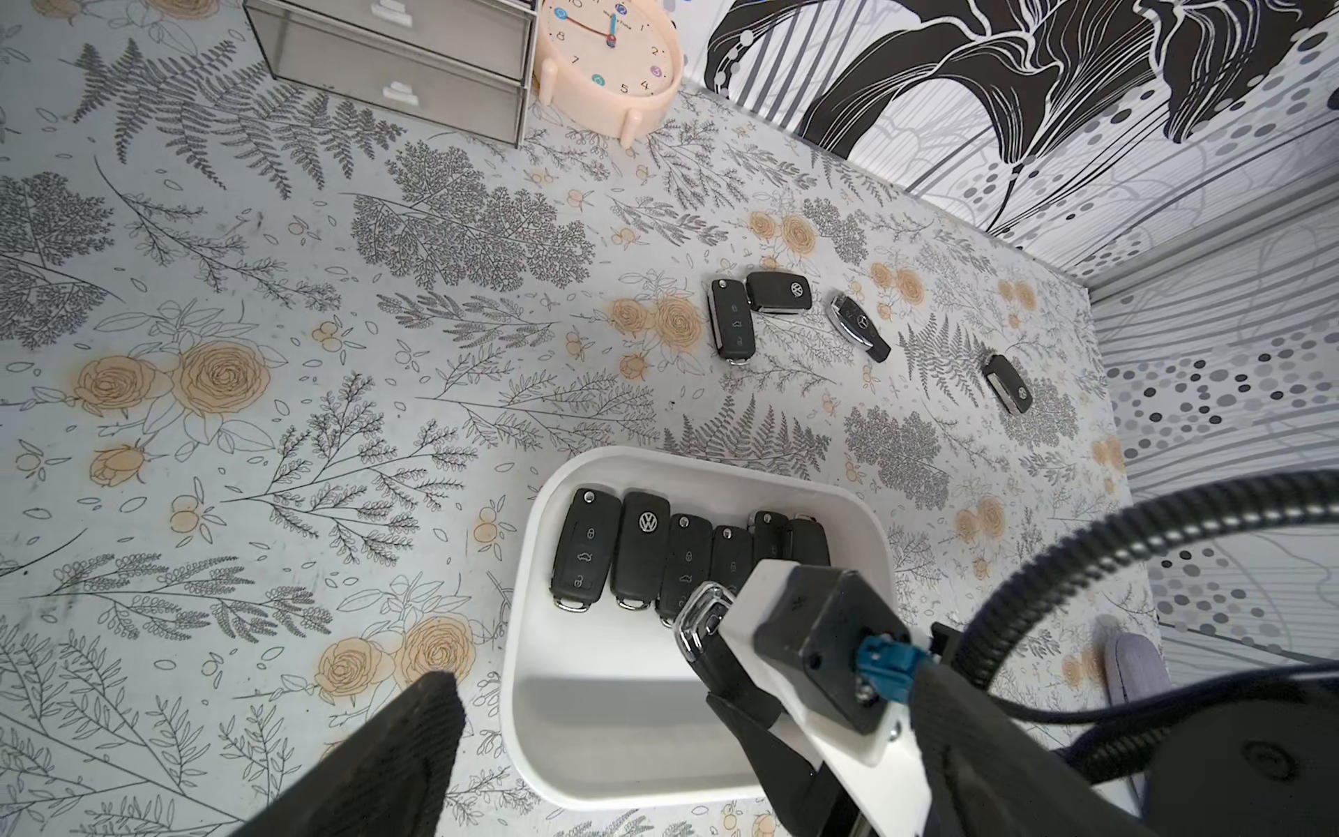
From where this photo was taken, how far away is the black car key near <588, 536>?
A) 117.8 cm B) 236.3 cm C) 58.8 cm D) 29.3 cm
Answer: D)
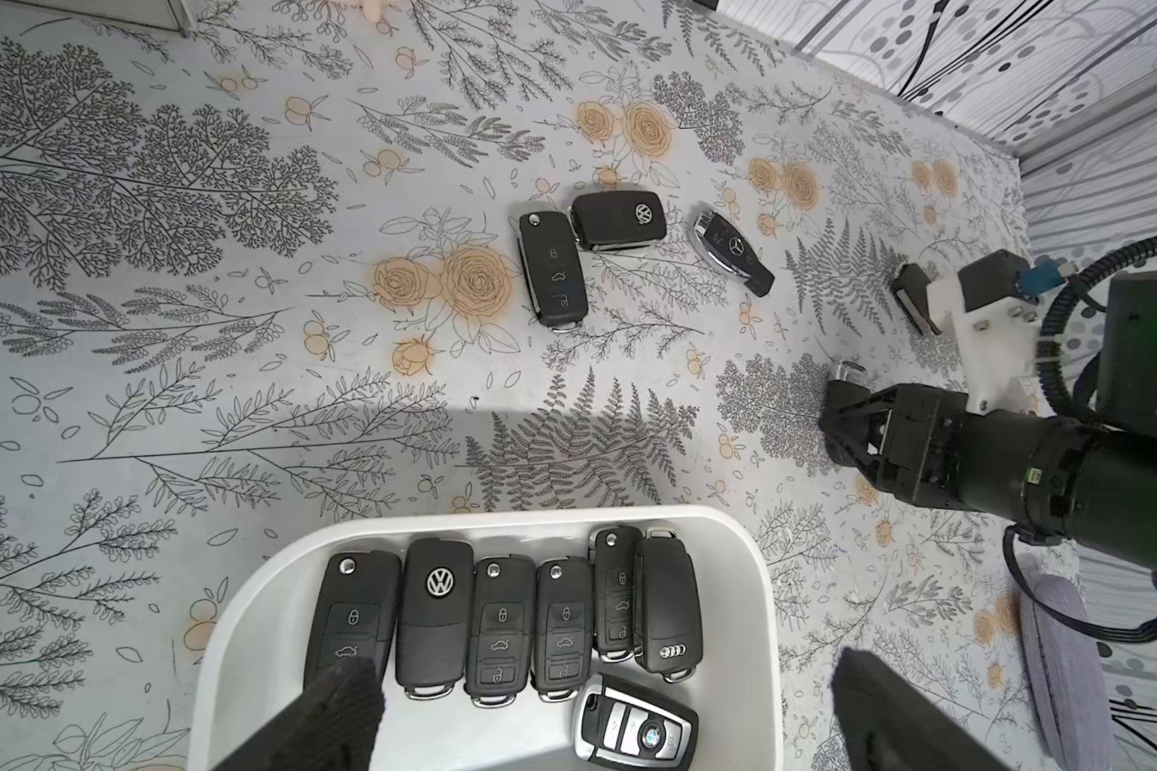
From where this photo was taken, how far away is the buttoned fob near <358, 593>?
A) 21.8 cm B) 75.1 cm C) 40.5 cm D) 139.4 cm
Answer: A)
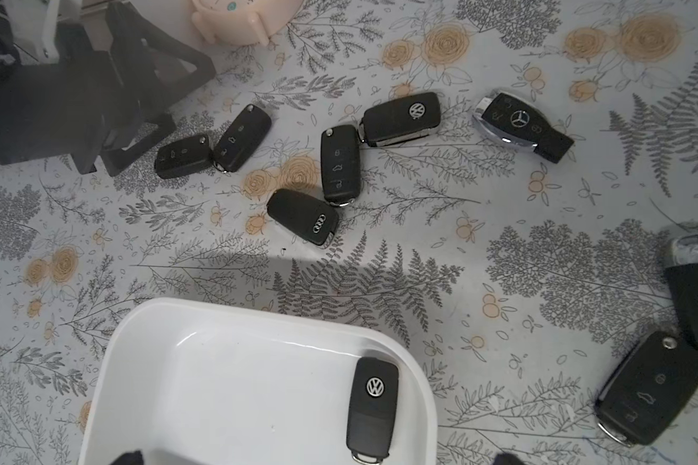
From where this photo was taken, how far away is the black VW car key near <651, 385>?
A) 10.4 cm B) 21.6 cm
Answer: B)
